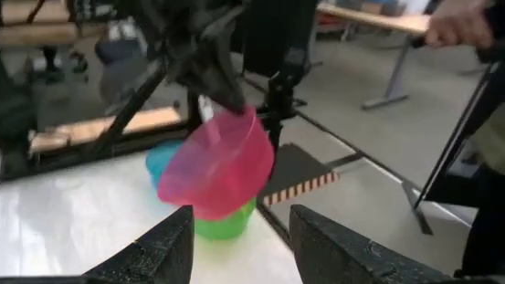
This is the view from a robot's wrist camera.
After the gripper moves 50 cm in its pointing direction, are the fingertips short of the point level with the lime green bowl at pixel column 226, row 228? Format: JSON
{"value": false}
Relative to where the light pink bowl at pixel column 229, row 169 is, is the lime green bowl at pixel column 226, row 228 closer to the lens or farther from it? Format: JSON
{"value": "farther"}
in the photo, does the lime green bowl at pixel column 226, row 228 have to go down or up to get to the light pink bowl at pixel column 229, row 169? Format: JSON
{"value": "up"}
